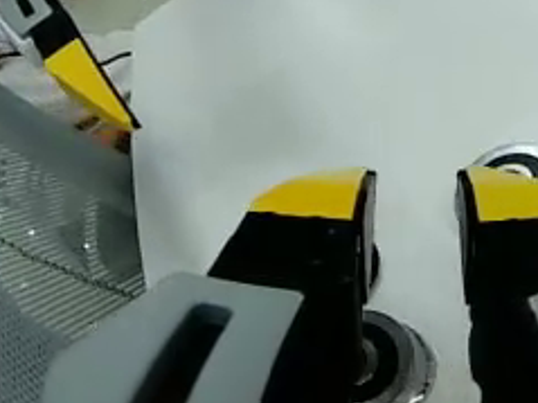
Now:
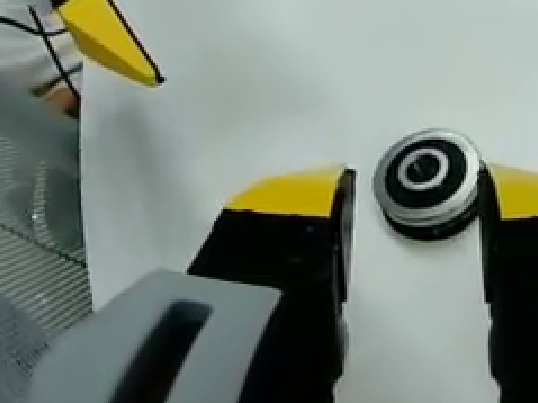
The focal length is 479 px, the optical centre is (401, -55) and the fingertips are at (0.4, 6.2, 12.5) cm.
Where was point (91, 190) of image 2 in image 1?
[144, 222]
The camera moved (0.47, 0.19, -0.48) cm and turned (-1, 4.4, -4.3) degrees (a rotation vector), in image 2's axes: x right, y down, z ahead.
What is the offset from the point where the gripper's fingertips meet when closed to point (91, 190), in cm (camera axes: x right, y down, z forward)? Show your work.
Same point in image 1: (144, 222)
Lens distortion: too large to triangulate
Depth ~ 21.9 cm
Right of the camera ~ -19.0 cm
Down from the camera ~ 15.0 cm
From the fingertips = (right, down, depth) - fingertips = (-19.0, 15.0, 21.9) - (0.4, 6.2, 12.5) = (-19.4, 8.8, 9.4) cm
Between the fingers? no
